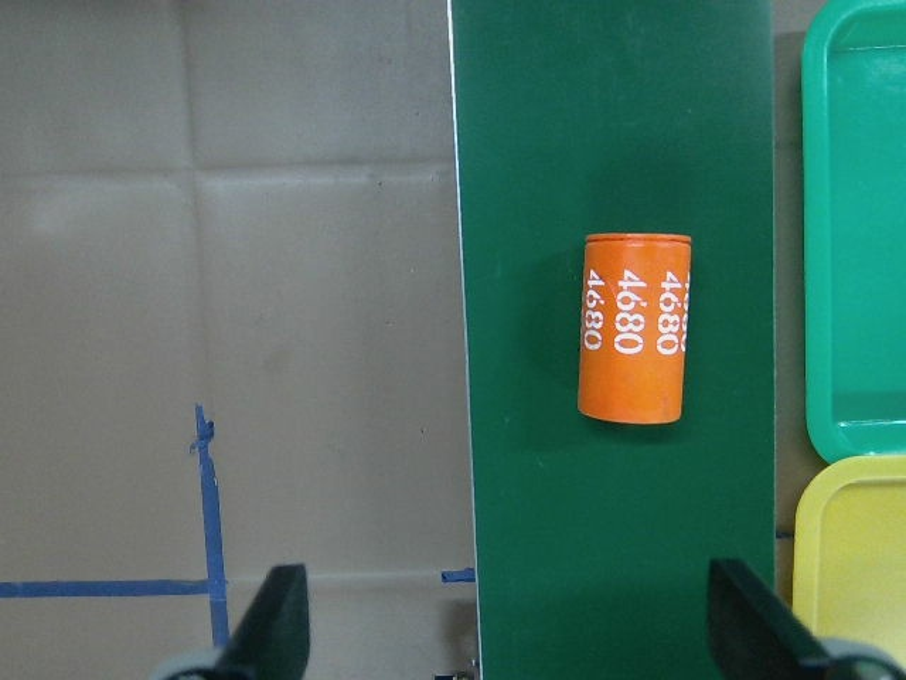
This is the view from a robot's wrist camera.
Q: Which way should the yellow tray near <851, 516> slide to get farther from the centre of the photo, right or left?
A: right
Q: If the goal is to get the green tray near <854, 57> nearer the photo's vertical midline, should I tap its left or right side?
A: right
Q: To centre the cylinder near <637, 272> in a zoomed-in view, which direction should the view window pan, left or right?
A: right
